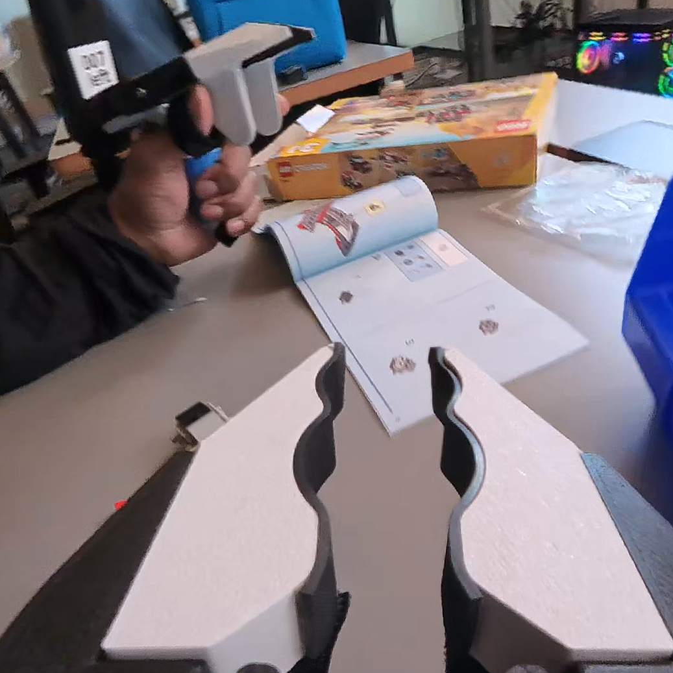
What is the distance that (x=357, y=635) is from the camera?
184 millimetres

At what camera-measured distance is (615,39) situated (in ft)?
7.48

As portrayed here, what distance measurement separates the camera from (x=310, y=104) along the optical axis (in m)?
1.22

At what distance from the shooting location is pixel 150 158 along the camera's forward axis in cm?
39.6

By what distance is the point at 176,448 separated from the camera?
30.1 centimetres

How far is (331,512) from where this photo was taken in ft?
0.78

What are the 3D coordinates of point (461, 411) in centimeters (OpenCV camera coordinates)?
(2.6, 1.6, 10.3)

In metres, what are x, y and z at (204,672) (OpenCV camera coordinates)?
(-0.015, 0.040, 0.060)

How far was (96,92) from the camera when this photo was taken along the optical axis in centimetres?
42.5

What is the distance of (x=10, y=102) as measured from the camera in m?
5.44

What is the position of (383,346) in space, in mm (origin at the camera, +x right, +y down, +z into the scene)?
(34, 10, 331)

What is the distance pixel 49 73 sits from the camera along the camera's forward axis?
1.359 feet
